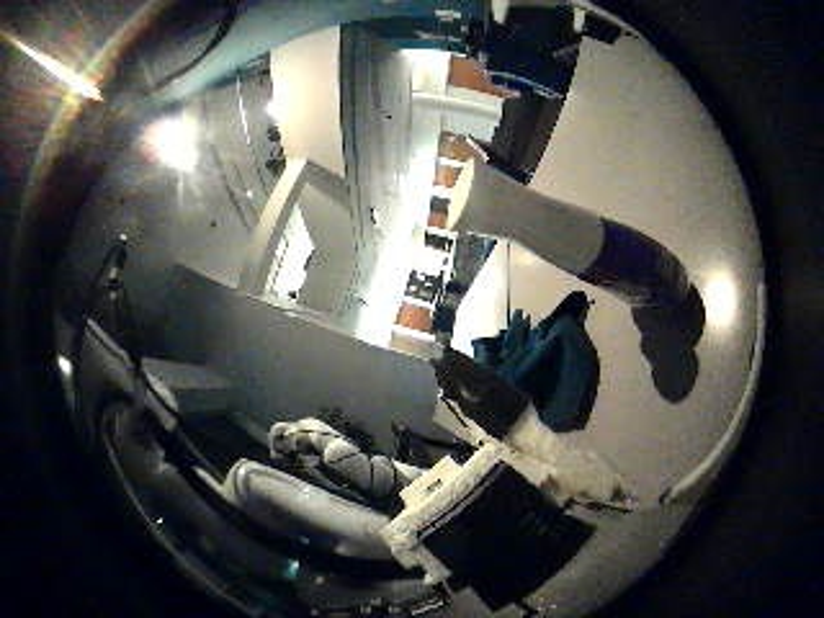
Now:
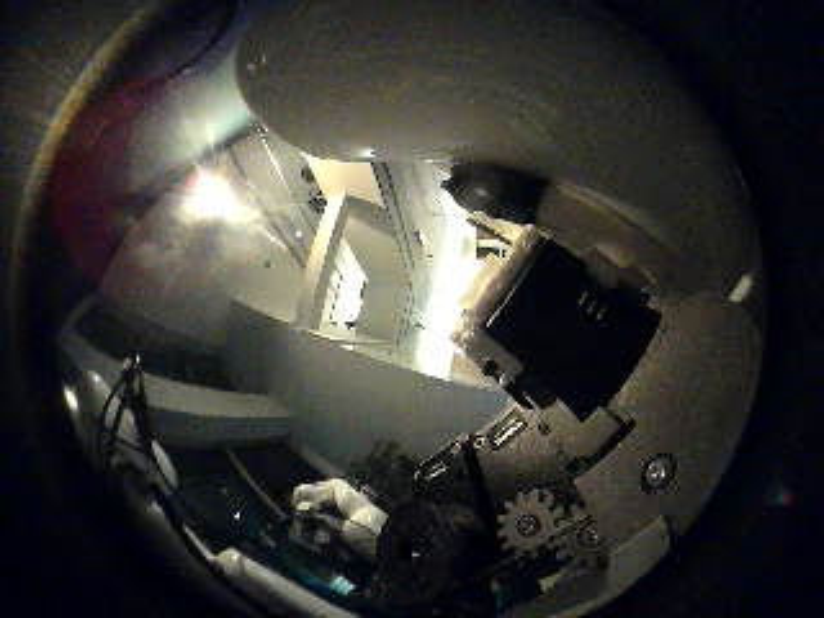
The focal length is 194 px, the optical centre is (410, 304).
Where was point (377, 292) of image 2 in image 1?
[323, 264]
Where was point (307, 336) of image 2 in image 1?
[250, 302]
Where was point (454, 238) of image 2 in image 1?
[406, 220]
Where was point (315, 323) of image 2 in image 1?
[260, 288]
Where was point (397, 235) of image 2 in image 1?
[353, 209]
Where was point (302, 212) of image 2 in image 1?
[258, 171]
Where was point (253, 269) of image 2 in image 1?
[198, 226]
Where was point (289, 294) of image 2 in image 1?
[234, 257]
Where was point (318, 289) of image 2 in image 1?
[265, 254]
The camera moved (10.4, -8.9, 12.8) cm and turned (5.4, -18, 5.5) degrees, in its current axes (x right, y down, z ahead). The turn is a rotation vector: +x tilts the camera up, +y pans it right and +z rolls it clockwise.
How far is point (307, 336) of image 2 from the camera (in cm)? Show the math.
Same point in image 1: (250, 302)
Lens distortion: too large to triangulate
Depth ≈ 253.4 cm
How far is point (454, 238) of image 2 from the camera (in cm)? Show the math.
Same point in image 1: (406, 220)
Lens distortion: small
Without the rotation = (406, 220) rotated by (-5.4, 18, -5.5) degrees = (460, 236)
Parallax in x = 460 - 454 = 6 px, too small to triangulate
Depth ≈ 440.6 cm
